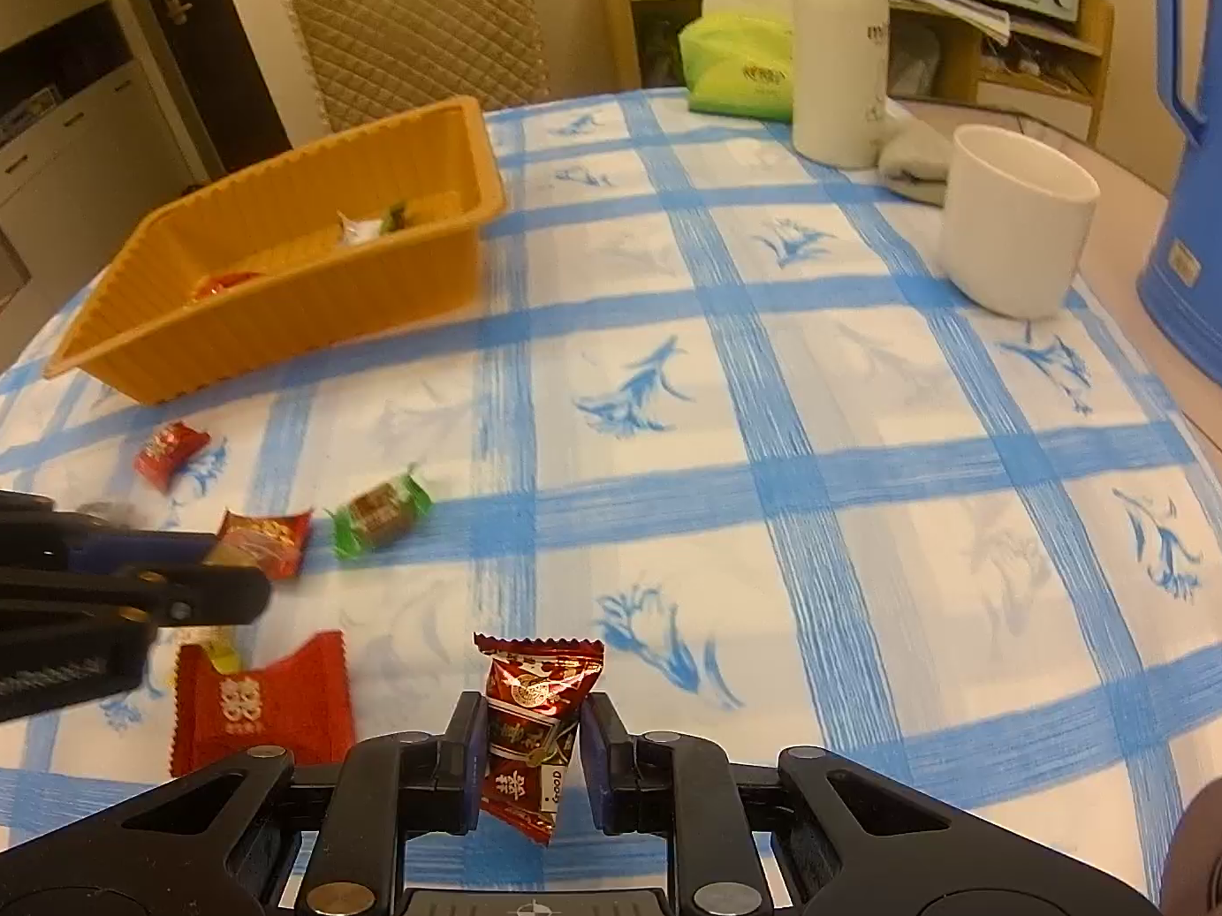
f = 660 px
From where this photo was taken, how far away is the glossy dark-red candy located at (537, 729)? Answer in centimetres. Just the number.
14.1
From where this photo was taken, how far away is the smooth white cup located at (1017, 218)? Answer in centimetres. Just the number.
22.2
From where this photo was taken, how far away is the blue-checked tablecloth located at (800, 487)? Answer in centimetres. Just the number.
23.9
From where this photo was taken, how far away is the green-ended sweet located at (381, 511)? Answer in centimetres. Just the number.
25.1
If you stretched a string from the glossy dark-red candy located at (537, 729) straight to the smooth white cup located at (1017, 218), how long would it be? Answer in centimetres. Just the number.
31.3
